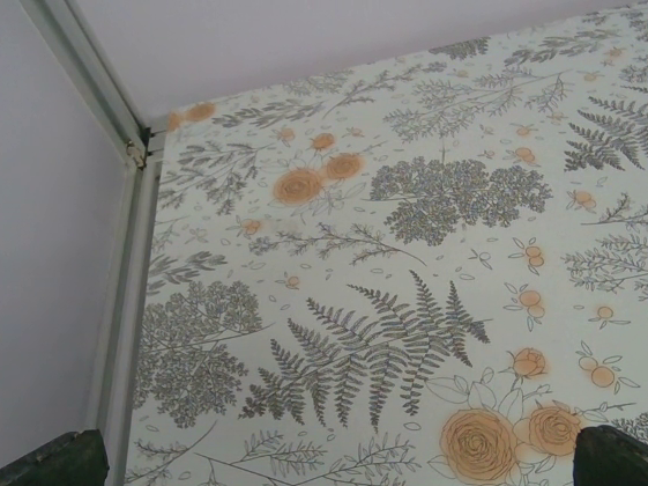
Quick check: fingertips to the floral cloth @ (483, 245), along the approach axis, how far?
~24.6 centimeters
gripper has to go left to reach the floral cloth @ (483, 245)? Write 1 for yes and 0 for no.
0
